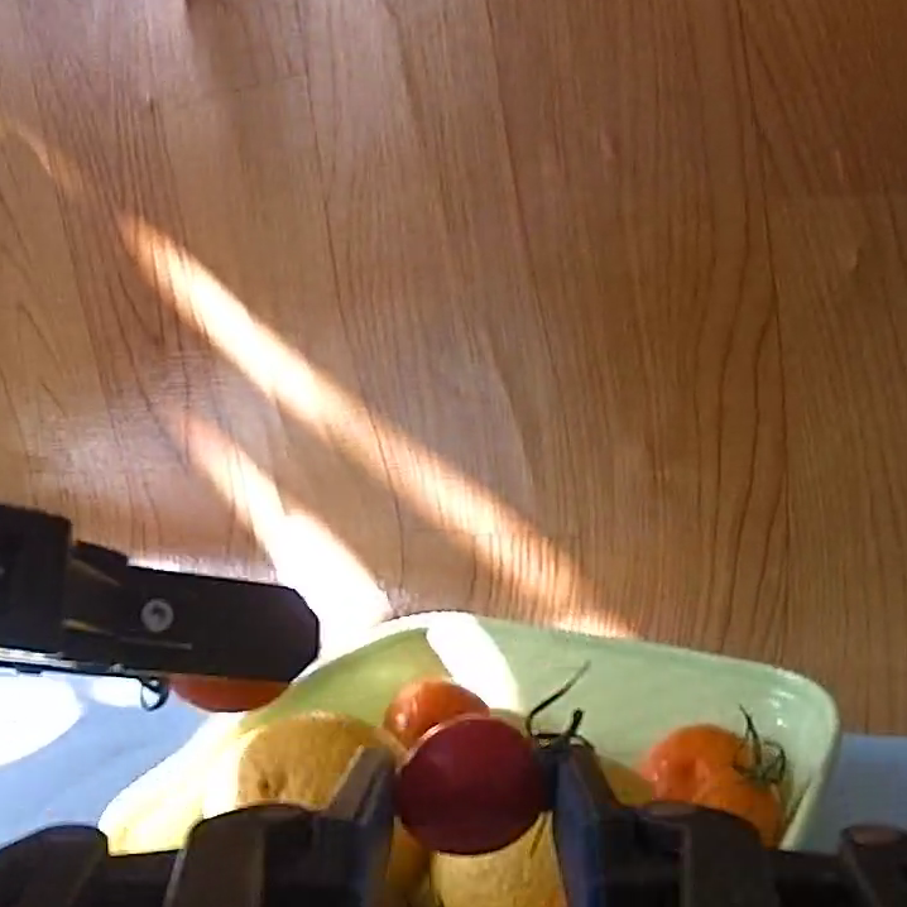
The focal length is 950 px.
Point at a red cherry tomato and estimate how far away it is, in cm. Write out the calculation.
Position in the image: (473, 783)
Endpoints: (423, 737), (520, 834)
Size in the image = √((520 − 423)² + (834 − 737)²) = 137 px
Actual size ≈ 2.1 cm
Distance = focal length × actual size / size in the image = 950 × 2.1 / 137 = 14.6 cm
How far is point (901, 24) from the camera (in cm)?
24.3
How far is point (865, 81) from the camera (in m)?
0.260
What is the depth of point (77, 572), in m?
0.119
